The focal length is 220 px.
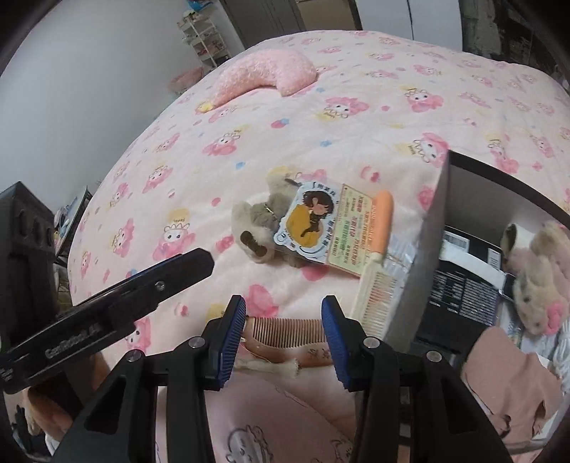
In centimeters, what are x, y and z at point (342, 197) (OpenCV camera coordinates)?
(7.1, -5.4, 24.8)

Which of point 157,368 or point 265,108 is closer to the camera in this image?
point 157,368

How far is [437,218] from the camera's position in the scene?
0.147 m

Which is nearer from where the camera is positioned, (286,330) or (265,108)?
(286,330)

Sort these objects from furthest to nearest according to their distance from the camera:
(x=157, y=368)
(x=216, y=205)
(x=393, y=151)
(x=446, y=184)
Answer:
(x=216, y=205), (x=393, y=151), (x=446, y=184), (x=157, y=368)

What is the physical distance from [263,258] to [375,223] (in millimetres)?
135

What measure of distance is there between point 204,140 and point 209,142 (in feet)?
0.088

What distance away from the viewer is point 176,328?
0.256 meters

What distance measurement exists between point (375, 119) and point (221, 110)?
414mm

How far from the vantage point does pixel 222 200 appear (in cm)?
33.1

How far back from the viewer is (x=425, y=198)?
235mm

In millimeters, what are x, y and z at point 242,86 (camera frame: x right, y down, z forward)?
(-116, -463, 521)

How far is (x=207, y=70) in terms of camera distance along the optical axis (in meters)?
1.641

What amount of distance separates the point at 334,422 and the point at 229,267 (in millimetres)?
223

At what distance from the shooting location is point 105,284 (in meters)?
0.339

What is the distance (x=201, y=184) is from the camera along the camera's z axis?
36.0cm

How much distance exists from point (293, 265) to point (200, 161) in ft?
0.963

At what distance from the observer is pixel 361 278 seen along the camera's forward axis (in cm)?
21.0

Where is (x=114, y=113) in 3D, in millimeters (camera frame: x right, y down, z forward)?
(-1433, -1113, 1210)

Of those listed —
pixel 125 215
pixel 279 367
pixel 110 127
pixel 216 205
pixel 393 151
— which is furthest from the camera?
pixel 110 127

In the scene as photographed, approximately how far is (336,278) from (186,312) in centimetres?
19.6

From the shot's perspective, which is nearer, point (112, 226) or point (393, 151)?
point (393, 151)

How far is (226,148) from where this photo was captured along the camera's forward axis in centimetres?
38.2
